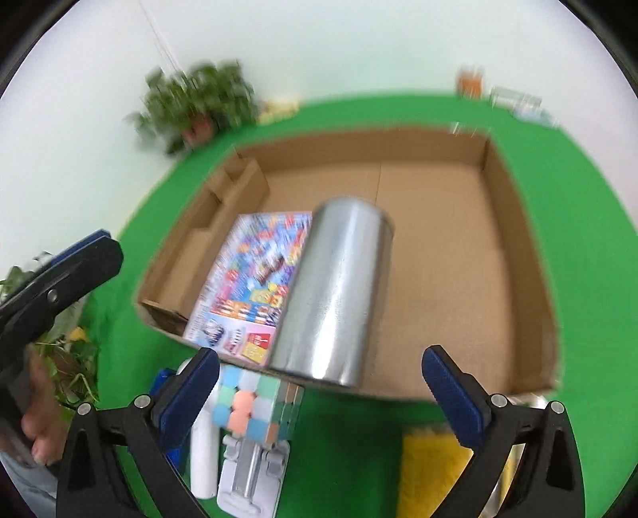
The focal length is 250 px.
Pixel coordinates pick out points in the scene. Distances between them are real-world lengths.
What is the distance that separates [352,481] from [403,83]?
3.003 feet

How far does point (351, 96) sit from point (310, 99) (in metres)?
0.16

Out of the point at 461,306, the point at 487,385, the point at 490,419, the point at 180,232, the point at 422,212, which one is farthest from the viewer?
the point at 180,232

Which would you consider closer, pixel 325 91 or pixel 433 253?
pixel 433 253

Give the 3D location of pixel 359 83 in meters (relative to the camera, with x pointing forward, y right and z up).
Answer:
(0.616, 0.123, 0.627)

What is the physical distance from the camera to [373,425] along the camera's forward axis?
18.1cm

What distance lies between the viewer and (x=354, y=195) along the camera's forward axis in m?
0.32

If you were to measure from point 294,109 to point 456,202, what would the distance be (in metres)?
0.67

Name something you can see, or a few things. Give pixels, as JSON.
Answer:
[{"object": "cardboard box", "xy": [518, 255]}, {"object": "cube", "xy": [255, 407]}]

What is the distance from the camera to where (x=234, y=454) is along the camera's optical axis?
0.18 m

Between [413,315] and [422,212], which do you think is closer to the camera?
[413,315]

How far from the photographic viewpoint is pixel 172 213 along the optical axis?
493 millimetres

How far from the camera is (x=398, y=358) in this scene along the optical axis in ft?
0.66

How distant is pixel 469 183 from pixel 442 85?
55.2cm

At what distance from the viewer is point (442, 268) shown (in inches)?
9.18

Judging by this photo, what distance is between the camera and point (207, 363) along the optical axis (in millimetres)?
86

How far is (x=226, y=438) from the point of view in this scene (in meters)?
0.19

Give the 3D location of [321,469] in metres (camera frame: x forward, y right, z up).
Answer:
(0.166, 0.000, -0.167)
